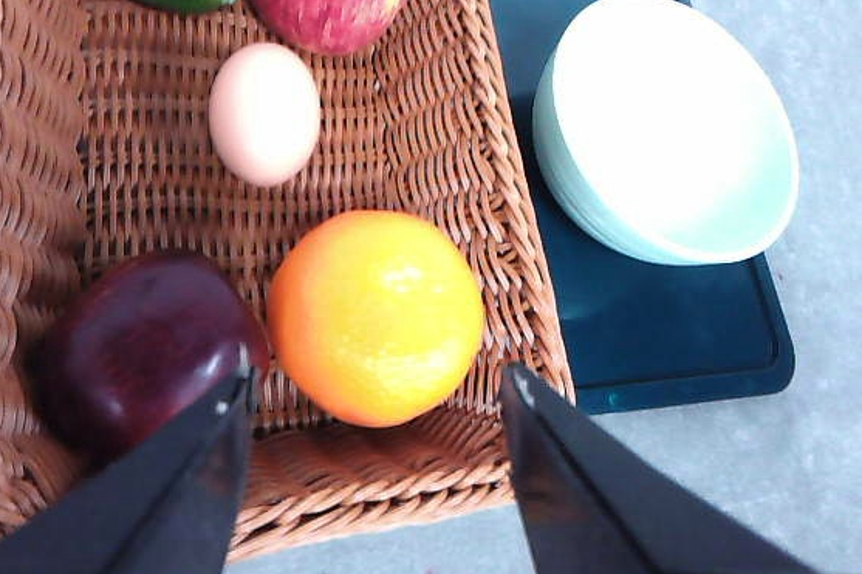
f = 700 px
(1) Holding the camera still, in which sideways direction must the wicker basket at pixel (85,167) be moved to be centred in the image?
Solution: right
(2) In the wrist camera image, which vertical direction is the wicker basket at pixel (85,167) from the orange fruit at pixel (375,310)? Reply with down or up.
Solution: up
(3) Toward the orange fruit at pixel (375,310), how far does the dark purple fruit at pixel (161,327) need to go in each camera direction: left/right, up/down, forward/back? Round it.
Solution: right by 6 cm; up by 0 cm; forward by 3 cm
(4) Is the orange fruit at pixel (375,310) too wide to be grasped by fingers that can open only to 11 cm? Return a boolean.
Solution: false
(5) Which vertical direction in the frame gets the wicker basket at pixel (85,167) over to the dark tray at pixel (656,334)?
Solution: down
(6) Taking the dark tray at pixel (656,334) as the reference point, is the dark purple fruit at pixel (161,327) to the right or to the left in the picture?
Solution: left
